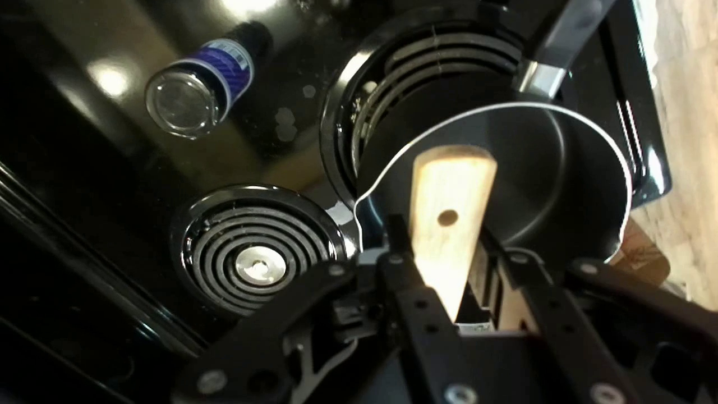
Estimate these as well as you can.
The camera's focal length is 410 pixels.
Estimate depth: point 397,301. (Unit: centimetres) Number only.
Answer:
9.8
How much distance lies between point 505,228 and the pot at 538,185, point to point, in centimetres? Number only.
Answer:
5.1
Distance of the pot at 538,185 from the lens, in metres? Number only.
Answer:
0.381
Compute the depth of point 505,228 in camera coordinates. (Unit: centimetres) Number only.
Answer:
40.2
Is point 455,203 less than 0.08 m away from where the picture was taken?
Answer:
No.
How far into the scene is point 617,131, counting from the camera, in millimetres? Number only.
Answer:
384
